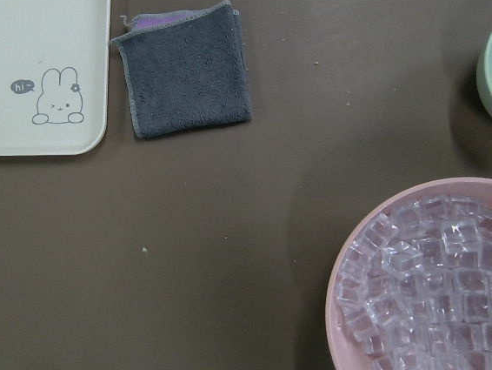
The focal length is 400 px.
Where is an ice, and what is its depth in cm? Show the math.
Position in the image: (402, 259)
Edges: (384, 248), (416, 269)
Size in the image = √((416 − 384)² + (269 − 248)²) = 38 px
True size ≈ 3.0 cm
Distance from the camera = focal length × true size / size in the image = 400 × 3.0 / 38 = 31.6 cm
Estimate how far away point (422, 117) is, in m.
0.386
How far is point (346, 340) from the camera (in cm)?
32.5
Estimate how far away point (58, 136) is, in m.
0.435
